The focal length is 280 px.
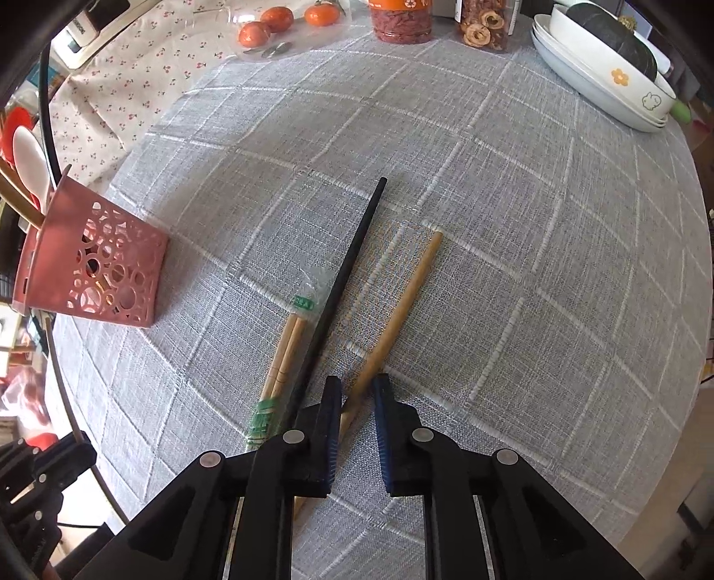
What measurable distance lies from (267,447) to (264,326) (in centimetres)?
7.7

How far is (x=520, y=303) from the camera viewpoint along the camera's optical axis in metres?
0.120

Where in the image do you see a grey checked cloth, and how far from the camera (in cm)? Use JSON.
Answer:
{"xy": [512, 249], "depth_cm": 12.4}

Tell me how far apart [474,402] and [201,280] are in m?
0.164

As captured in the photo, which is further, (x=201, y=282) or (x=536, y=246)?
(x=201, y=282)

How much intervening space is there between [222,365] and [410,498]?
0.402 feet

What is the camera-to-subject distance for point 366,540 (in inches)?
4.46

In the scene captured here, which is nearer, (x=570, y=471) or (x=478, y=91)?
(x=570, y=471)

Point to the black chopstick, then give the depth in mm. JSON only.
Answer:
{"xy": [348, 267], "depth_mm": 132}

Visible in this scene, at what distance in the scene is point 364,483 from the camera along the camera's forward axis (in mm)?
119

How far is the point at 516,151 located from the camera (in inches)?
5.13

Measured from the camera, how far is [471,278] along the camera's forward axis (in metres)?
0.126

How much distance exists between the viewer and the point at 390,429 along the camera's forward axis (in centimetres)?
8.3

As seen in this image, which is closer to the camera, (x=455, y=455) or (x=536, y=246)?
(x=455, y=455)

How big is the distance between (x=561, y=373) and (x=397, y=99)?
19.8 centimetres

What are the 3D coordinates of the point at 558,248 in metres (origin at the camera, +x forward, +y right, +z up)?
(0.120, 0.110, 0.036)

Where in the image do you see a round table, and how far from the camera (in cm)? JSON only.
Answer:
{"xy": [512, 277], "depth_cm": 12.2}

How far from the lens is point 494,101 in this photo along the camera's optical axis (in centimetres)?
13.6

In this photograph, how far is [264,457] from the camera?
6.7cm

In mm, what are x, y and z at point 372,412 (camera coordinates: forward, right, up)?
(124, 6, -46)
